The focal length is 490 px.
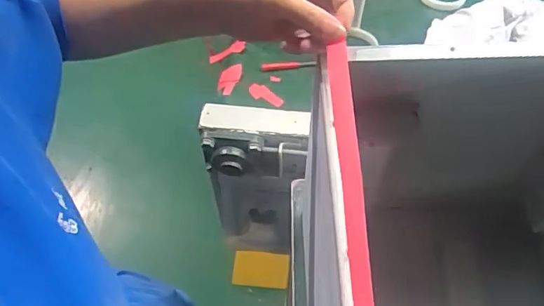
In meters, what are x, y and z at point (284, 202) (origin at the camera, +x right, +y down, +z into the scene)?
(0.022, 0.087, 0.863)

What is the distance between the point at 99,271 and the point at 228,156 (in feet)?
1.404

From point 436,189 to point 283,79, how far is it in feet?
0.992

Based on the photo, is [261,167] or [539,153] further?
[261,167]

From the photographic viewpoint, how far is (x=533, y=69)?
405 mm

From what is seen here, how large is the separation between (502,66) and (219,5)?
0.232 meters

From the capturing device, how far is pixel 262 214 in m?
0.904

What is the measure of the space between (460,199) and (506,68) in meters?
0.248

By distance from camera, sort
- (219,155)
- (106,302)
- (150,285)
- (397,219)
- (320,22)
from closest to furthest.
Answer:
(106,302)
(320,22)
(150,285)
(397,219)
(219,155)

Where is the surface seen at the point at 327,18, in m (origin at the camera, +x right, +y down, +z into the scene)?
(0.040, -0.097, 0.354)

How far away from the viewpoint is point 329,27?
0.355 metres

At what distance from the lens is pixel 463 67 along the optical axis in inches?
15.60

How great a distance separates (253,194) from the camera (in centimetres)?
85.8

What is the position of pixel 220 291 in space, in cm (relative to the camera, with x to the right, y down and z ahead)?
(-14.0, 37.6, 133.7)

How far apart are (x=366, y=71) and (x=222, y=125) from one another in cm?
36.4

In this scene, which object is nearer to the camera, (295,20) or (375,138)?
(295,20)

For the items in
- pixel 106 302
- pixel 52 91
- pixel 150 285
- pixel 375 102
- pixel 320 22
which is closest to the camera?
pixel 106 302

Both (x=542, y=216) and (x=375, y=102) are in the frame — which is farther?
(x=542, y=216)

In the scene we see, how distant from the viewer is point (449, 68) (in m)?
0.399

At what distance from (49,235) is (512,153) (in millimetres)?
487

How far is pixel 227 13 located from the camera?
14.96 inches

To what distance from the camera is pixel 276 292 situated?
4.333 feet

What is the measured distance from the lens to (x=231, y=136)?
714 mm
